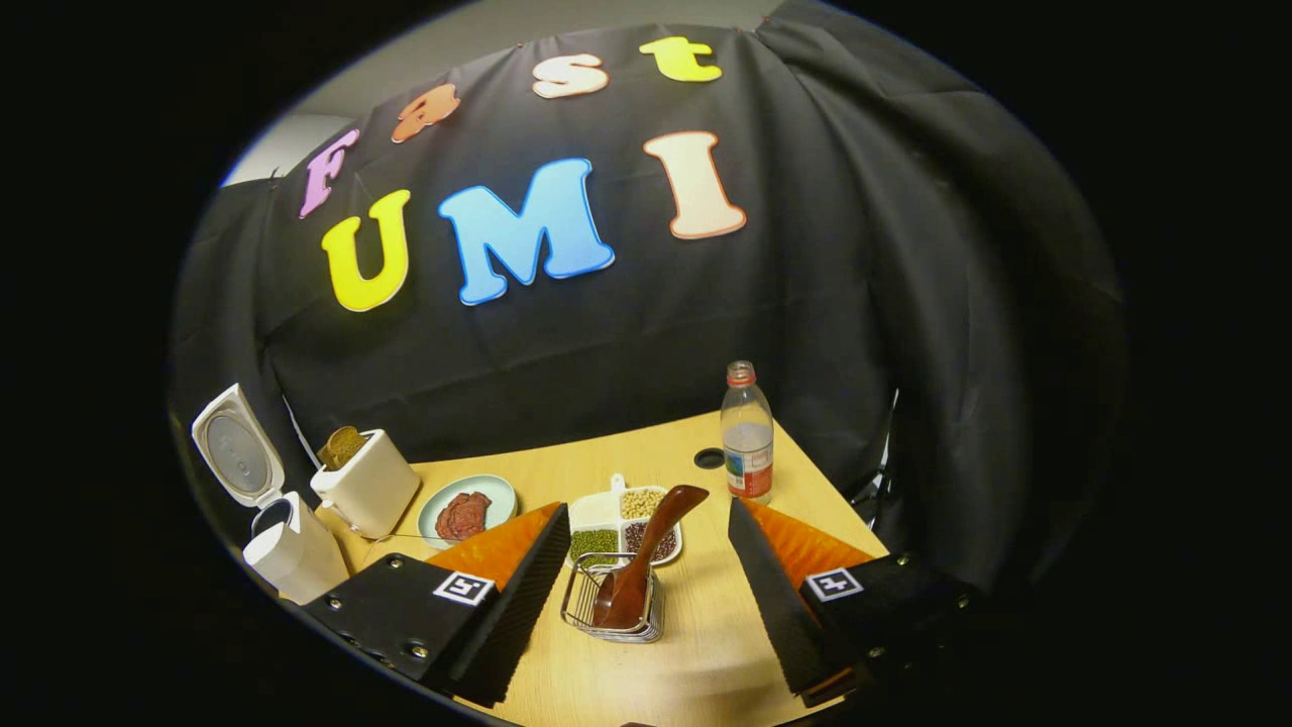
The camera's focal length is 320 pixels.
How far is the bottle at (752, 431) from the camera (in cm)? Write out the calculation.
True span ≈ 5.7 cm
Opposite edges: (721, 435), (773, 430)
Span in the image = √((773 - 721)² + (435 - 430)²) = 52 px
Distance = focal length × true span / span in the image = 320 × 5.7 / 52 = 35.1 cm
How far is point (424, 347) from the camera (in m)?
0.627
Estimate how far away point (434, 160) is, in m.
0.483
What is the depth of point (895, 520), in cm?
51.3
